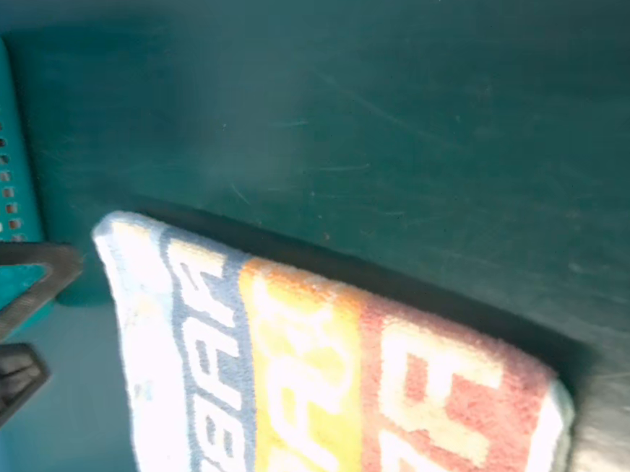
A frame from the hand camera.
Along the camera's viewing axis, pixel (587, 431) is 12.3 centimetres out.
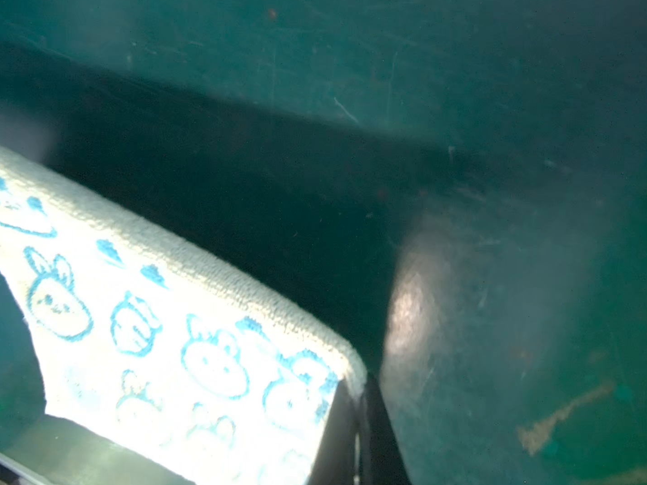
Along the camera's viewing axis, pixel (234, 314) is 11.9 centimetres out.
